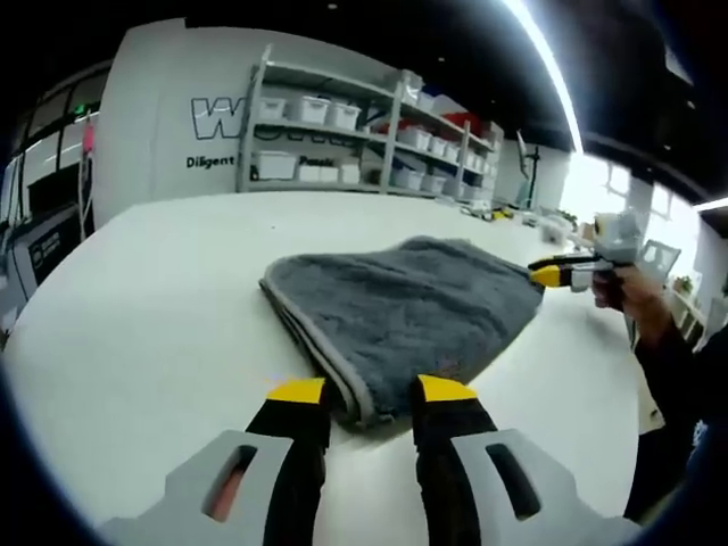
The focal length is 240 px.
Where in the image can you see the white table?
(149, 307)

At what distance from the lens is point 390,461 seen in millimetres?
95

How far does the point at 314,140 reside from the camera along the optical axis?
2.63 meters

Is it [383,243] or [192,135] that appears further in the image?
[192,135]

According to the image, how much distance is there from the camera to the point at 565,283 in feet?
0.84

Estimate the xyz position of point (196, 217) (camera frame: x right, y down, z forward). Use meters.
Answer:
(-0.414, -0.130, 0.462)

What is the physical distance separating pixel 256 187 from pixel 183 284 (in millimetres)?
2108

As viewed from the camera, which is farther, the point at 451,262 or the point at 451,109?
the point at 451,109

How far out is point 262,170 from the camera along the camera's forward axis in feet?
6.88

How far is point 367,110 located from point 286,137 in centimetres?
122.2

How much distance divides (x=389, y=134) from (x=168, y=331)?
2.83m

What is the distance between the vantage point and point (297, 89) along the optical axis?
84.11 inches

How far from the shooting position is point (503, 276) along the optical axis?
0.28 m

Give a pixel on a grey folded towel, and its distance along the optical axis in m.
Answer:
(410, 302), 0.200 m

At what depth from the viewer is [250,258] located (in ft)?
0.97

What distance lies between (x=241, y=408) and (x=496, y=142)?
5.75 m

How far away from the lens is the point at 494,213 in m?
1.05

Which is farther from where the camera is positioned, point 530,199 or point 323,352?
point 530,199

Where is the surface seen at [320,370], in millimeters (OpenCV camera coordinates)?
(-31, 63, 144)
